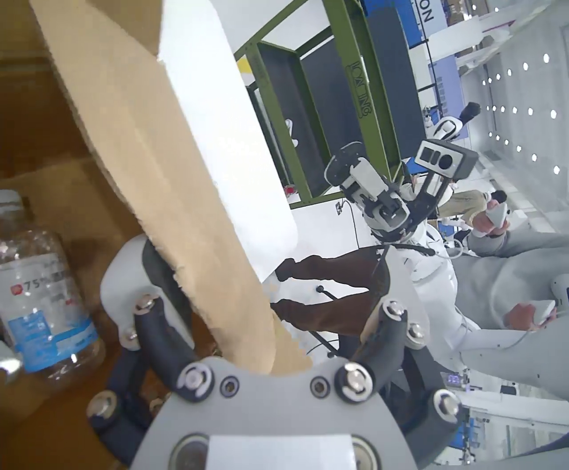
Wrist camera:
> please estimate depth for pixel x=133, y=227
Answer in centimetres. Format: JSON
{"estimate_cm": 26.9}
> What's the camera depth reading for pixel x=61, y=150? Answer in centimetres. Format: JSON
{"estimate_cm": 21.7}
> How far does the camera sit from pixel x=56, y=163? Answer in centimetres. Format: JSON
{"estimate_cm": 22.1}
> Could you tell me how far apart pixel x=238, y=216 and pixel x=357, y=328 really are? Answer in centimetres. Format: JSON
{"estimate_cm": 72.7}
